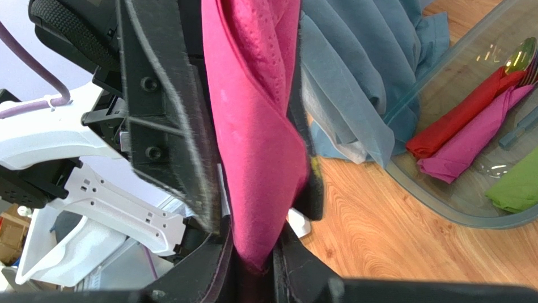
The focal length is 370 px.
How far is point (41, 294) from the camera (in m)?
0.034
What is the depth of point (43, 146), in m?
0.369
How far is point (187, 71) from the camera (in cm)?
12.8
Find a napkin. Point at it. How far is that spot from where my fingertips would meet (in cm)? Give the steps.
Where the fingertips would meet: pixel (251, 223), depth ≈ 14.9 cm
Napkin: pixel (427, 141), depth ≈ 51.5 cm
Ahead = object depth - fingertip depth = 51.5 - 14.9 = 36.6 cm
Right of the fingertips ≈ 24.8 cm
Down from the fingertips ≈ -7.3 cm
Total distance = sqrt(ahead^2 + right^2 + down^2) = sqrt(36.6^2 + 24.8^2 + (-7.3)^2) = 44.8 cm
